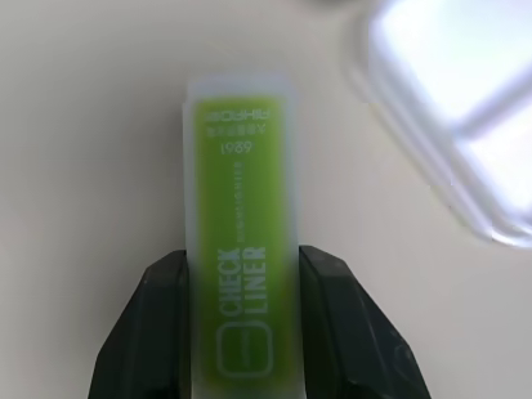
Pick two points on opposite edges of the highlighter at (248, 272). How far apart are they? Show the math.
Real span: about 2.4 cm
Opposite edges: (190, 277), (298, 269)
Span in pixels = sqrt((298 - 190)^2 + (277 - 269)^2) = 108 px
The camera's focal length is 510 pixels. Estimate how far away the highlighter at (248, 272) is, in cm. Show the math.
Distance from the camera = focal length * real span / span in pixels = 510 * 2.4 / 108 = 11.3 cm
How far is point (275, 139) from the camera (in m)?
0.113
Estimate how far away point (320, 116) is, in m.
0.162
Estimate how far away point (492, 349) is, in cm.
15.7
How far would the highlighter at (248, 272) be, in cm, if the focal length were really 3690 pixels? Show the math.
Distance from the camera = focal length * real span / span in pixels = 3690 * 2.4 / 108 = 82.0 cm
